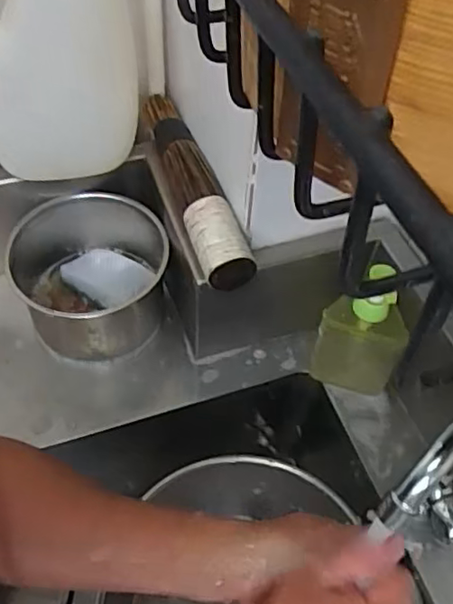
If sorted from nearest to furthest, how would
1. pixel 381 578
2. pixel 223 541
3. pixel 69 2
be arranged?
1. pixel 381 578
2. pixel 223 541
3. pixel 69 2

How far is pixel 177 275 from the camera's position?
2.691 feet

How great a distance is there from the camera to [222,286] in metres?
0.57

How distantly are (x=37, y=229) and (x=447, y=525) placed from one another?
54.8cm

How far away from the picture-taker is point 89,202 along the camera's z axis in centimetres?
73.0

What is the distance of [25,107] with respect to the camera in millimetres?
626

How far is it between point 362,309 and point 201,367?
0.694ft

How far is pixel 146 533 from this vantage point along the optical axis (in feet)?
1.42

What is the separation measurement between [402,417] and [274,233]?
0.25m

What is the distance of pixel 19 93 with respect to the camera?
2.018ft

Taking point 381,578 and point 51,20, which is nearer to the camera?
point 381,578

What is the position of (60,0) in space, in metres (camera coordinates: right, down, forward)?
(-0.159, -0.289, 0.564)

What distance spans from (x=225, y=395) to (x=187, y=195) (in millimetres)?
234

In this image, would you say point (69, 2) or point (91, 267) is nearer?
point (69, 2)

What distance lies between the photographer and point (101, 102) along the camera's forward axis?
24.62 inches

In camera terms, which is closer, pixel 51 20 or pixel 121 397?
pixel 51 20

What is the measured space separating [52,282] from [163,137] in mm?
227

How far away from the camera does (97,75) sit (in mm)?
611

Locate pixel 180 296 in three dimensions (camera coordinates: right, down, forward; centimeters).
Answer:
(-6.2, -0.9, 82.7)

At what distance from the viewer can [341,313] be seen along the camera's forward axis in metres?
0.63

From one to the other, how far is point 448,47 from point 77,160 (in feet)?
1.98

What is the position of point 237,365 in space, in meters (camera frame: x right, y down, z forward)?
(0.014, 0.075, 0.720)

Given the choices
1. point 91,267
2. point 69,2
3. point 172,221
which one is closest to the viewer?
point 69,2
